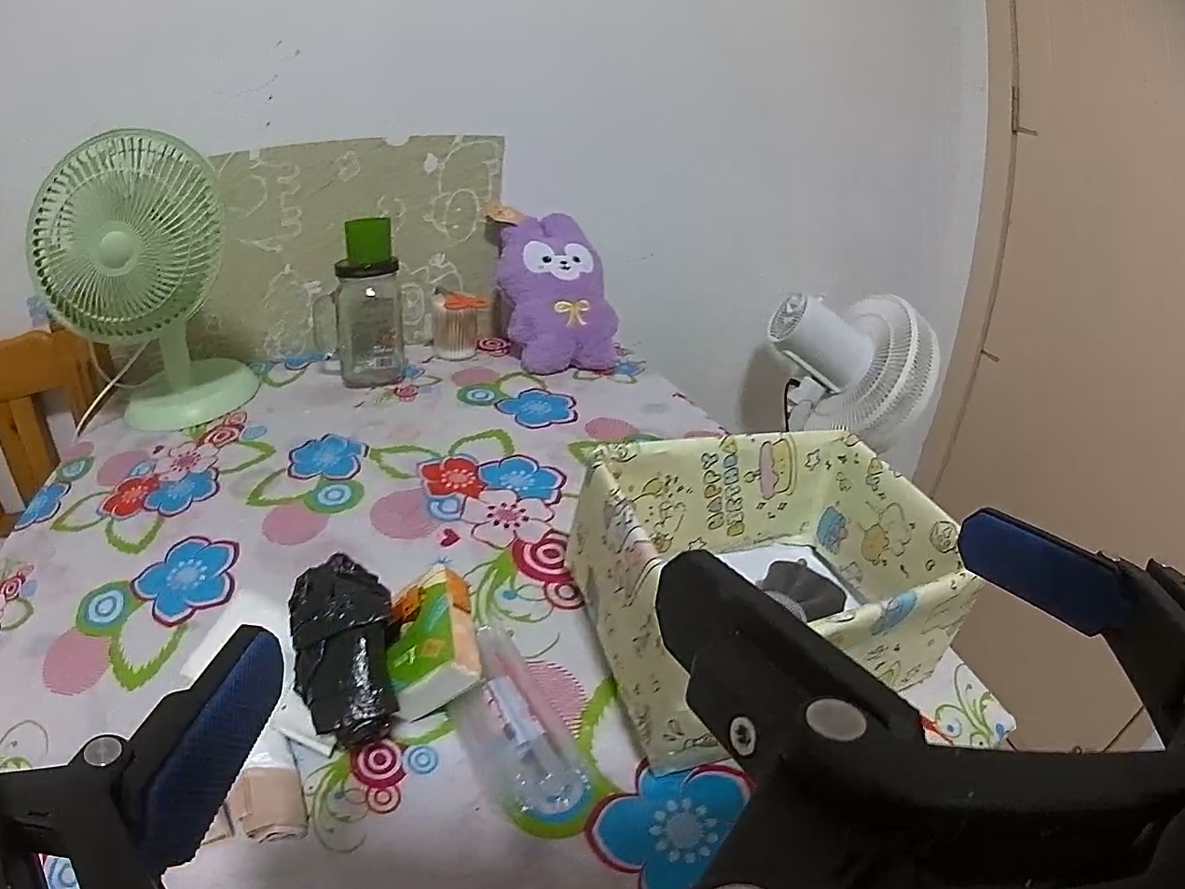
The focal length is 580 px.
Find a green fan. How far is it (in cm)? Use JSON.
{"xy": [123, 226], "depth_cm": 39.3}
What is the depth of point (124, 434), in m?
0.536
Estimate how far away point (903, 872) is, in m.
0.037
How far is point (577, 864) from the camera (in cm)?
20.7
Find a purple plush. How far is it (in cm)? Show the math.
Location: (563, 322)
Edge pixels: (511, 304), (603, 286)
Apparent size = √((603 − 511)² + (304 − 286)²) = 94 px
True size ≈ 11.7 cm
Distance = focal length × true size / apparent size = 580 × 11.7 / 94 = 72.2 cm
